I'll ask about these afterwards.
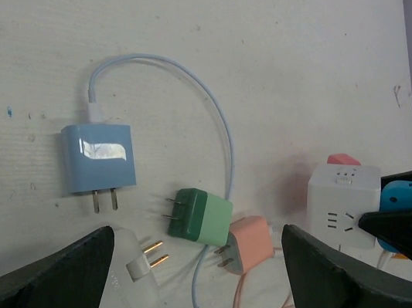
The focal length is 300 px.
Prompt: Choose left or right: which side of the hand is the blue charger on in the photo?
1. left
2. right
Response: 1

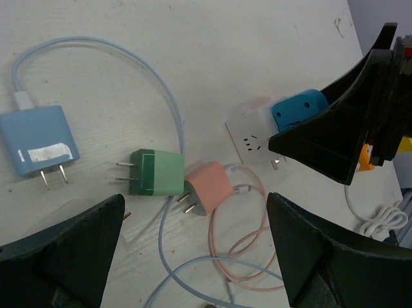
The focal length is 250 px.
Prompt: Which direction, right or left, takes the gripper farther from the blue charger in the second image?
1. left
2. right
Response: 2

